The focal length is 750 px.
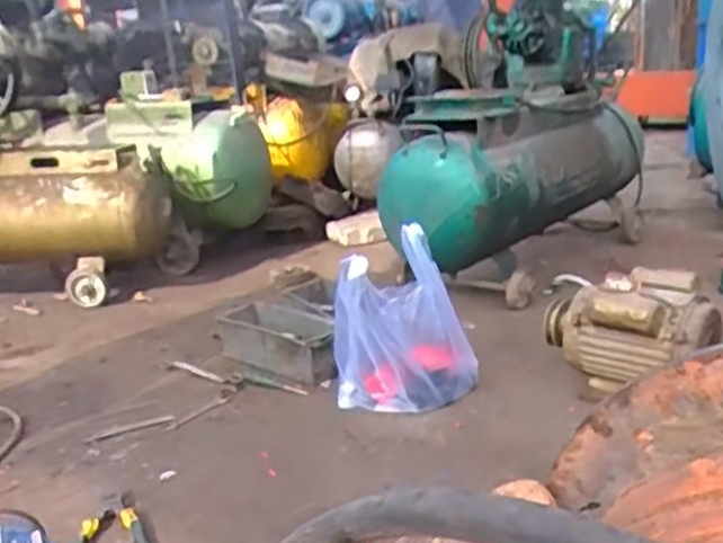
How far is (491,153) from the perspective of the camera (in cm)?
155.7

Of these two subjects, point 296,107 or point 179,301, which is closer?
point 179,301

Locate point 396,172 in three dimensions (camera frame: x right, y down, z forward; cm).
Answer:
(7.7, -21.3, 161.9)

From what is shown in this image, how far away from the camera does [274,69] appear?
2170 millimetres

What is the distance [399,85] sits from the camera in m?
2.285

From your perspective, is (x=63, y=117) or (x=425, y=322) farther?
(x=63, y=117)

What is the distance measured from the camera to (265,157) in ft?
7.610

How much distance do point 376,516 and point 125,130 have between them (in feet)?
6.958

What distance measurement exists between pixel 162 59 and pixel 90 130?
1.157ft

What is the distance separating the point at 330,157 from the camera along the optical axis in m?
2.538

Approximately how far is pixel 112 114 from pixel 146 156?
0.347 metres

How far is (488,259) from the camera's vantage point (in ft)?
5.579

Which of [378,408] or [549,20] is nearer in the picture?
[378,408]

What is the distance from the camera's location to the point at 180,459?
1226 mm

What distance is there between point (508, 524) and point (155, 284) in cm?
217.7

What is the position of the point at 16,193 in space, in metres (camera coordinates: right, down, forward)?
(-0.968, -0.219, 2.101)

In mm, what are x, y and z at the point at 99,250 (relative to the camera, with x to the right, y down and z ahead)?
(-756, -60, 2165)

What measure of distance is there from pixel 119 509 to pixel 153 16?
1563mm

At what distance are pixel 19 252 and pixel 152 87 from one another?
0.646 metres

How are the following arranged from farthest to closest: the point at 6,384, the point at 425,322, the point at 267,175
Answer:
the point at 267,175
the point at 6,384
the point at 425,322

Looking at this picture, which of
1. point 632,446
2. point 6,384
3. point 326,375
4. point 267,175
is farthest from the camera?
point 267,175

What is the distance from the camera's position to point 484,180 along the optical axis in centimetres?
150.1

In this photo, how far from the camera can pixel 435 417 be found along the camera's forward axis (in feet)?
4.183
